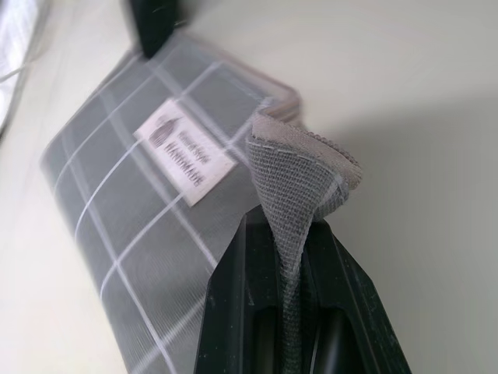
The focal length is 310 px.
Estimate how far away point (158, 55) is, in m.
0.18
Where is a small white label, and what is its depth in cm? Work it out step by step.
Location: (192, 161)
Opposite edges: (163, 170), (203, 130)
Apparent size = √((203 − 163)² + (170 − 130)²) = 57 px
Real size ≈ 2.7 cm
Depth = focal length × real size ÷ apparent size = 310 × 2.7 ÷ 57 = 14.7 cm
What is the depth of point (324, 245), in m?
0.07
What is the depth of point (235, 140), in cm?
12.8
